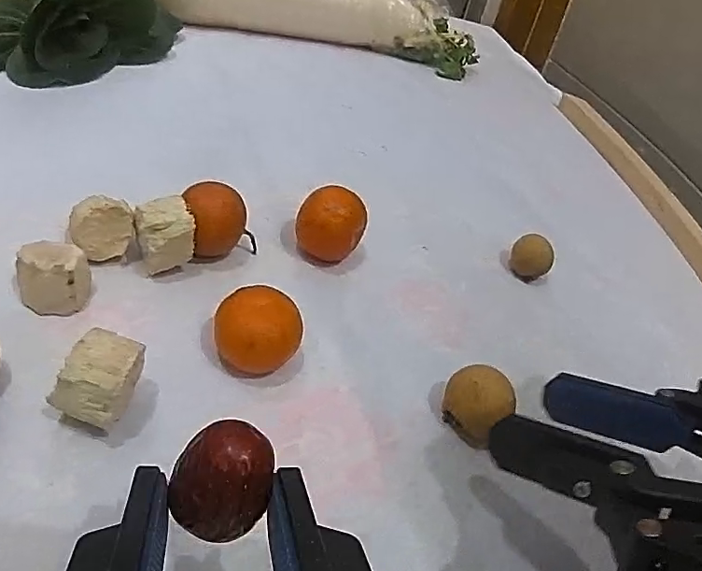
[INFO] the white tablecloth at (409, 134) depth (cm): 39.5
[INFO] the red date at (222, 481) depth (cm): 10.4
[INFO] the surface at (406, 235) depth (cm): 30.2
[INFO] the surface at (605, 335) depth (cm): 29.9
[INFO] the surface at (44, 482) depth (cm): 15.0
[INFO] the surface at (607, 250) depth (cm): 37.0
